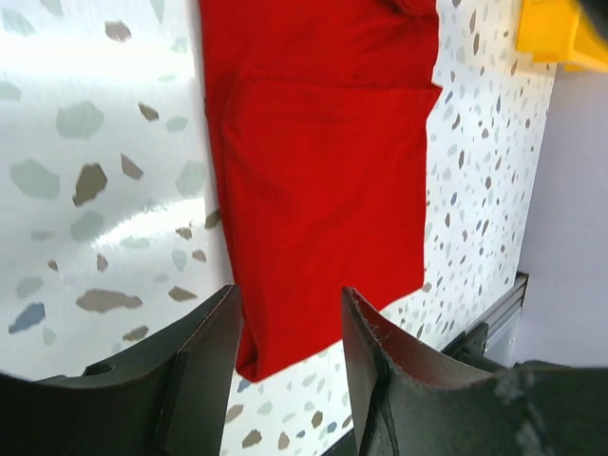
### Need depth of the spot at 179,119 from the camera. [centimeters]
18.9

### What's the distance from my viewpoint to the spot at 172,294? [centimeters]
21.0

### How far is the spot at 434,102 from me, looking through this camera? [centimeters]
32.4

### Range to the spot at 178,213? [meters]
0.201

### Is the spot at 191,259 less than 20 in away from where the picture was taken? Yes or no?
Yes.

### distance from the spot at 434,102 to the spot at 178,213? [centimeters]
24.2

